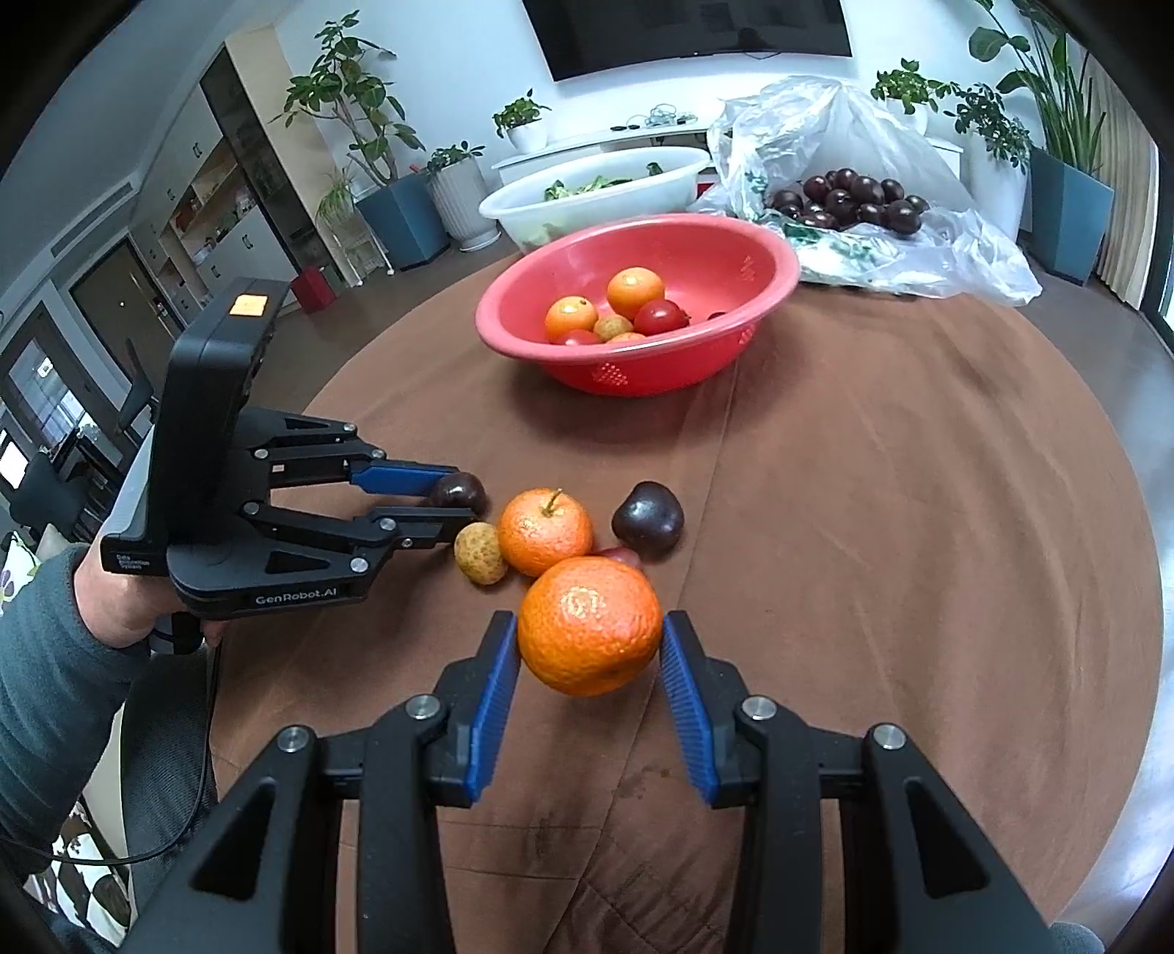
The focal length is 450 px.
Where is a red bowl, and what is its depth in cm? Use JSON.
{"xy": [715, 263], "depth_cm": 27.4}
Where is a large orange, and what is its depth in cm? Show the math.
Position in the image: (588, 621)
Endpoints: (517, 626), (660, 626)
Apparent span = 660 - 517 = 143 px
True span ~ 3.8 cm
Depth = focal length * true span / apparent span = 450 * 3.8 / 143 = 12.0 cm
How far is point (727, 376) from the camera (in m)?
0.241
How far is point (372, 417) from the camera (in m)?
0.324
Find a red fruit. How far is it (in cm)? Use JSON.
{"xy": [662, 316], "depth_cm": 25.1}
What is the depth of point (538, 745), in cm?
15.0
